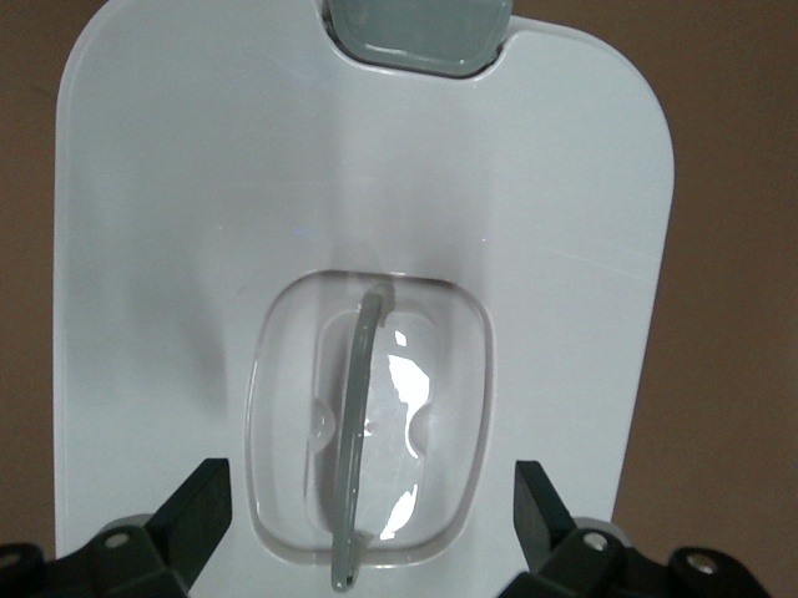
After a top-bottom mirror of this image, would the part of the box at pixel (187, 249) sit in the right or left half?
left
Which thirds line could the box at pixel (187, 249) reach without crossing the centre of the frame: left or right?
left
